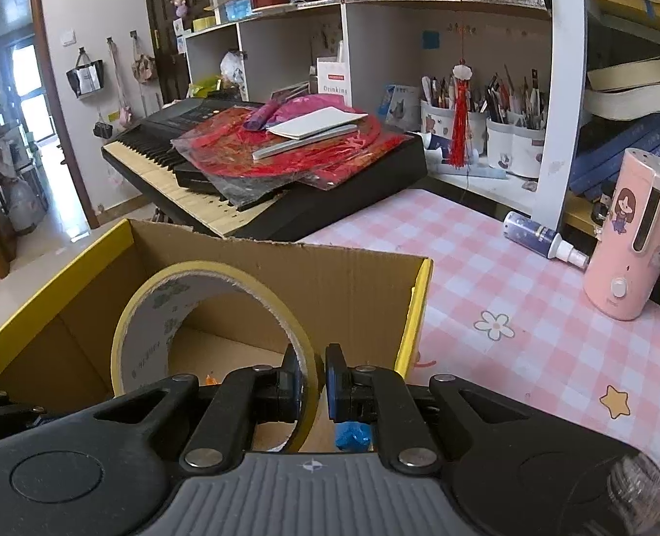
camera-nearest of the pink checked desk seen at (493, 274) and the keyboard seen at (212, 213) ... pink checked desk
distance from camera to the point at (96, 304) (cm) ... 23.9
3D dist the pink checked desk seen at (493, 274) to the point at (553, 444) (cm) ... 34.3
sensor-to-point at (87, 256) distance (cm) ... 22.6
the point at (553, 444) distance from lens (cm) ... 5.4
